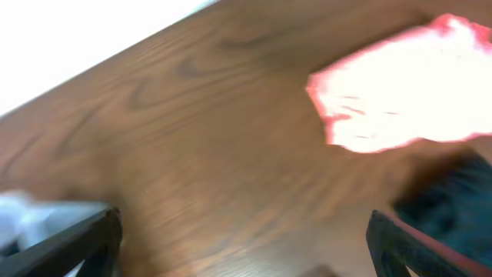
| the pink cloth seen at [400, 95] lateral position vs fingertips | right: 7.3 in |
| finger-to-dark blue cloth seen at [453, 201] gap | 11.8 in |
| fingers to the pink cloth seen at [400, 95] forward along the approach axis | 8.7 in |
